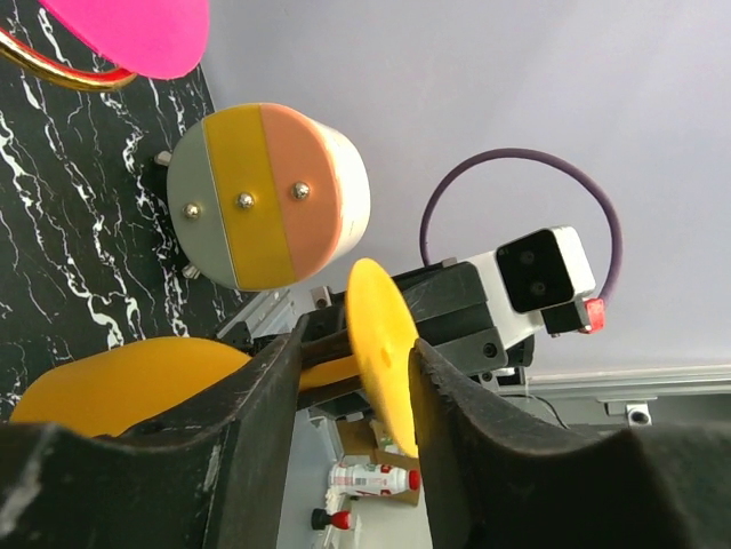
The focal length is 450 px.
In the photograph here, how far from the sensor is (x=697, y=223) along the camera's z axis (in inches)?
27.37

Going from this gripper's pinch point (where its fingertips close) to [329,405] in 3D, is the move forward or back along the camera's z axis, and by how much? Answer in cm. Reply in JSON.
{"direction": "forward", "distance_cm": 8.0}

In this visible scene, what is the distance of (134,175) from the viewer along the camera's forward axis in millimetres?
560

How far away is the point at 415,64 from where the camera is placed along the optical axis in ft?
2.30

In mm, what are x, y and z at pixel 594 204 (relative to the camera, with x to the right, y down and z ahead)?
(380, -117, 711)

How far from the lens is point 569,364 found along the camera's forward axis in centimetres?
84.3

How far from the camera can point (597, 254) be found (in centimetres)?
74.5

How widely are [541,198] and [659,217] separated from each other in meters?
0.18

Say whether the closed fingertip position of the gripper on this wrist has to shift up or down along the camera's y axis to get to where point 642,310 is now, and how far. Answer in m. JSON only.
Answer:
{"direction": "down", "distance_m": 0.038}

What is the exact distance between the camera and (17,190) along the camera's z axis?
0.41m

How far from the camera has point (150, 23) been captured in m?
0.10

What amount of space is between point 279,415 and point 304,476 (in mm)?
874

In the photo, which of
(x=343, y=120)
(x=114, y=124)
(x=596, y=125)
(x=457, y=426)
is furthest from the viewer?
(x=343, y=120)

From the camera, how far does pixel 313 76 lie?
2.452 feet

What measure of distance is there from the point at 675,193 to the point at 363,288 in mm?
732

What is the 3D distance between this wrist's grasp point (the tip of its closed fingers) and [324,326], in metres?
0.10

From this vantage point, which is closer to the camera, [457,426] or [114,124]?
[457,426]

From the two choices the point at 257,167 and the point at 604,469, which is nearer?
the point at 604,469

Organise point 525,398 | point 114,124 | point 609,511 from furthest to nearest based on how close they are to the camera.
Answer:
point 525,398
point 114,124
point 609,511

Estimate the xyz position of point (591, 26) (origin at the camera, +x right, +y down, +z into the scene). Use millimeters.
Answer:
(331, -354, 624)

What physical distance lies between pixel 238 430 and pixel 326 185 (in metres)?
0.47

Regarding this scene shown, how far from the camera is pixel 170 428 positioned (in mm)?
69

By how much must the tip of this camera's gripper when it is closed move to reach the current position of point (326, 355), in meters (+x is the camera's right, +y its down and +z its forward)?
(-0.011, 0.012, 0.029)

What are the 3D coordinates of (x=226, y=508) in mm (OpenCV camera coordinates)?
(-19, 33, 63)

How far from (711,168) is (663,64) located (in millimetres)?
173

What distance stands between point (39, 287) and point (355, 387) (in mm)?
389
